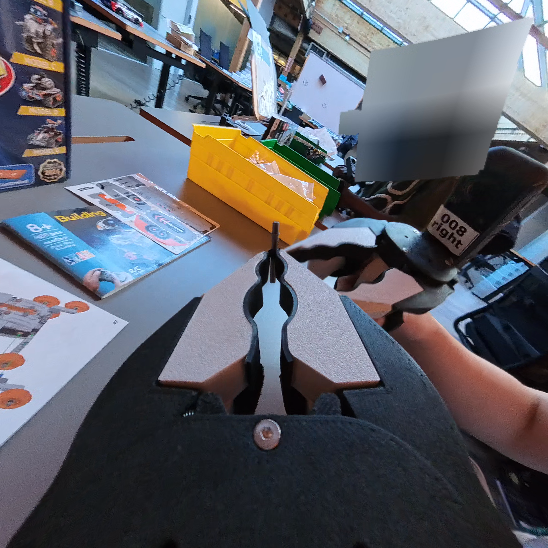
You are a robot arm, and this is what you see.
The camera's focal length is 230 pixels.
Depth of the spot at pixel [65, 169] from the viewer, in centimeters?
About 29.6 centimeters from the camera.
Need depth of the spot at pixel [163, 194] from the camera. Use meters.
Approximately 0.400 meters.
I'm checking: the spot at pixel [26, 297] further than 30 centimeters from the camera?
no
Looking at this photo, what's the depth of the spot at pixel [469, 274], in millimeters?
Depth: 4882 millimeters.
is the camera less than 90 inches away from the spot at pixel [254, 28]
yes
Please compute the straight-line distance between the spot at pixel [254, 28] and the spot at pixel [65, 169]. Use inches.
It's about 45.8 inches.
